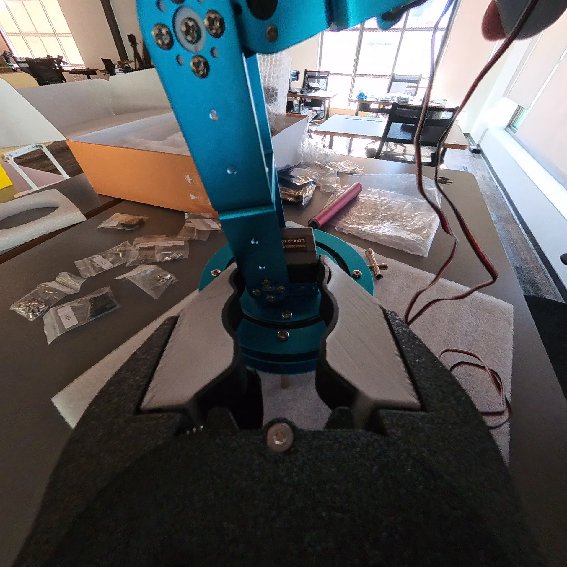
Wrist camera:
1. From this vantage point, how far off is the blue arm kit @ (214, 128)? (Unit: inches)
3 in.
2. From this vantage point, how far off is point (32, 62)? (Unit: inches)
181 in.
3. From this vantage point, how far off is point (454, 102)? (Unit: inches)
181 in.
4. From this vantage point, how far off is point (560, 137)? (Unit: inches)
91 in.
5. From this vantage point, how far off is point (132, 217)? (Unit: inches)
14 in.
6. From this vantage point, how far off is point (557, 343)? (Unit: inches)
37 in.
